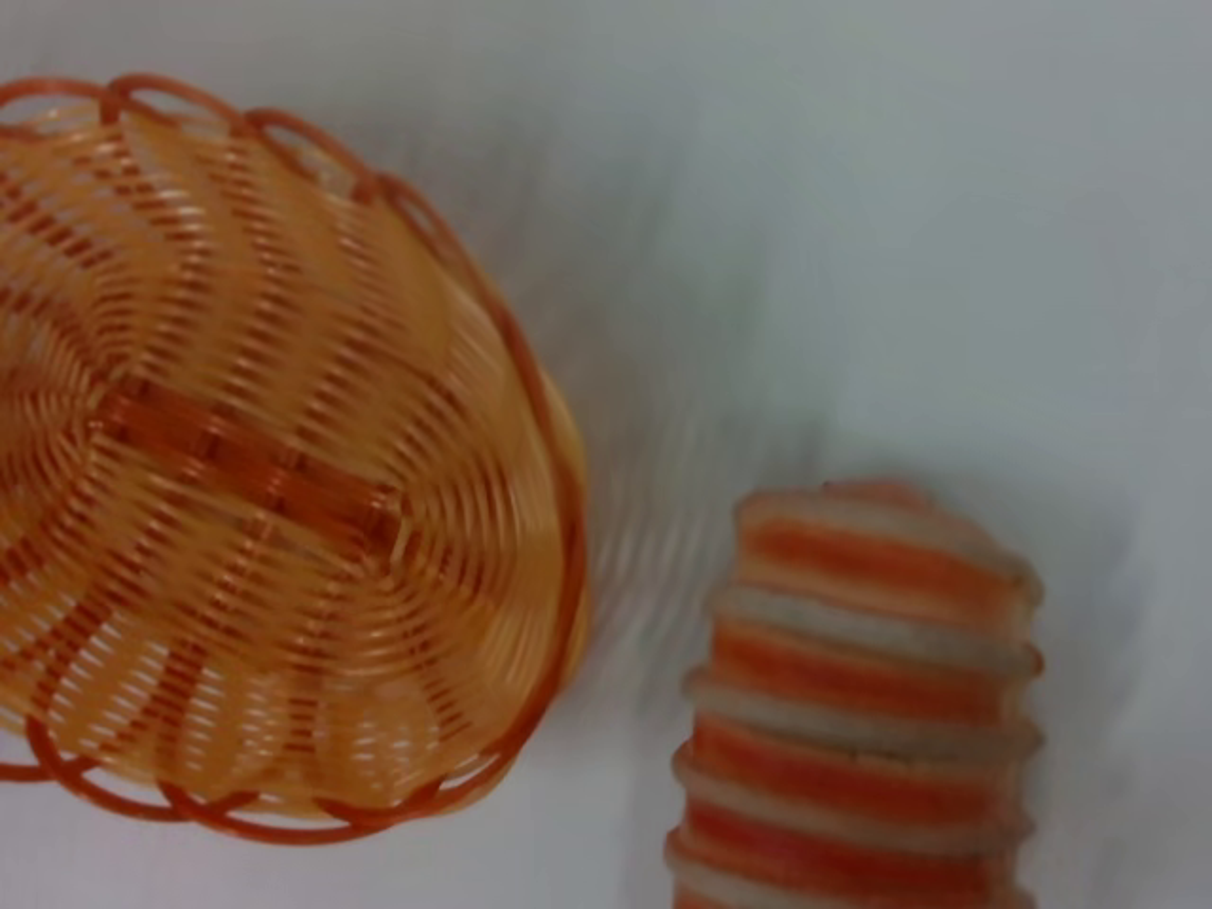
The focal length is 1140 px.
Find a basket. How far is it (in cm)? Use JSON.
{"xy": [296, 614], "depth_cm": 24.7}
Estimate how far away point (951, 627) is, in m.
0.193
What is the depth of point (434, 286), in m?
0.218
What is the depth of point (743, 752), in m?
0.196
